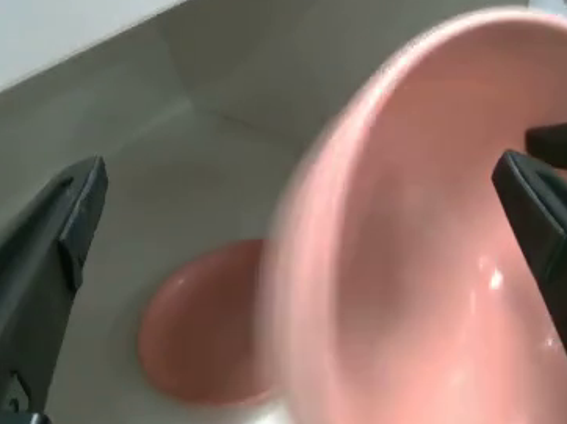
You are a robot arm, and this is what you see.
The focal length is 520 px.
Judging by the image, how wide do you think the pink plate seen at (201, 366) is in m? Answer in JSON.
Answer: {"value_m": 0.096}
